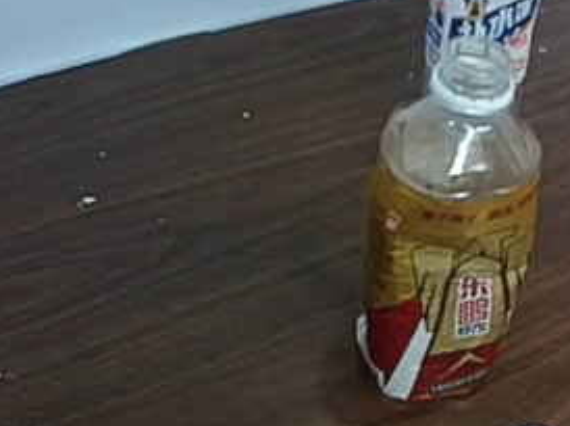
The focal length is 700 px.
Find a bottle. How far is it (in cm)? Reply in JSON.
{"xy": [454, 196], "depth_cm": 25.5}
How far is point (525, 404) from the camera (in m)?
0.329
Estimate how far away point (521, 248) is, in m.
0.288
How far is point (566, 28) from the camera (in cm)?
66.4
